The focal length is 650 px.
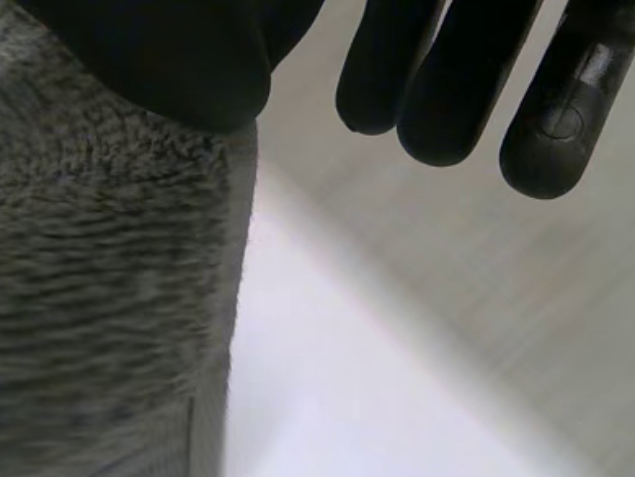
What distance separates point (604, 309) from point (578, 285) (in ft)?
0.107

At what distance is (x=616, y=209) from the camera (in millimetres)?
563

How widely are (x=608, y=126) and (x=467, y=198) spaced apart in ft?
0.456

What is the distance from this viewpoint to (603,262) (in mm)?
577

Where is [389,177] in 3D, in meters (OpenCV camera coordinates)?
(0.069, -0.059, 0.613)

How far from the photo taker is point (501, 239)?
0.597 metres

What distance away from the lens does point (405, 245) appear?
2.049 ft

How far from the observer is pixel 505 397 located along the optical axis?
0.632m

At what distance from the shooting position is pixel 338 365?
0.574 metres

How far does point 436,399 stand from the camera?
63.0 centimetres

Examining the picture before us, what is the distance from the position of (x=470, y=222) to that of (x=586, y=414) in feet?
0.699

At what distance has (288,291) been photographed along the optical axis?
598 millimetres

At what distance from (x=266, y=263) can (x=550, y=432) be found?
318 mm

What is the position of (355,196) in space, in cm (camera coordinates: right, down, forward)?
(3.7, -4.1, 62.7)

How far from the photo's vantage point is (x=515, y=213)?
0.588 meters

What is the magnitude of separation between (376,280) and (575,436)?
242mm

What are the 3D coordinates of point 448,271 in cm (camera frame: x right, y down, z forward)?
(12.6, 3.1, 61.9)
